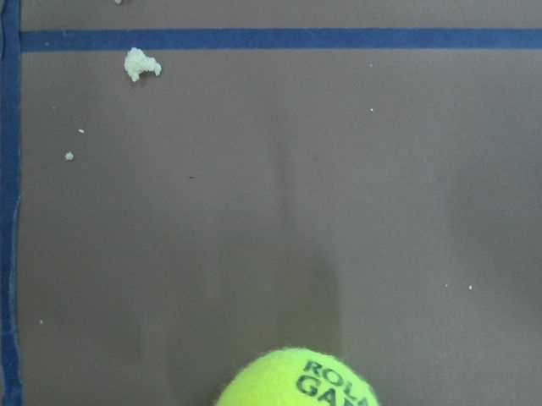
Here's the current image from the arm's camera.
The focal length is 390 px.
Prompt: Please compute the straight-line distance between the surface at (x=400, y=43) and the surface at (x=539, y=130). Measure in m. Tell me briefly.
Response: The surface at (x=400, y=43) and the surface at (x=539, y=130) sit about 0.079 m from each other.

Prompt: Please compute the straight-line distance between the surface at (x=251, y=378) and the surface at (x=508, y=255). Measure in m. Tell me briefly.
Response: The surface at (x=251, y=378) and the surface at (x=508, y=255) sit about 0.133 m from each other.

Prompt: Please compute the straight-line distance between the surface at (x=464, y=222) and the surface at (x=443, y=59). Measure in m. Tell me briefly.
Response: The surface at (x=464, y=222) and the surface at (x=443, y=59) sit about 0.078 m from each other.

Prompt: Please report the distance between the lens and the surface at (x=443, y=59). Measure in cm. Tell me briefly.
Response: The surface at (x=443, y=59) sits 18.6 cm from the camera.

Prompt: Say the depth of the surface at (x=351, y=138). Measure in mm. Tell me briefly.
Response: From the lens, the surface at (x=351, y=138) is about 185 mm away.

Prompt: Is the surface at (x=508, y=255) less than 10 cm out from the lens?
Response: No

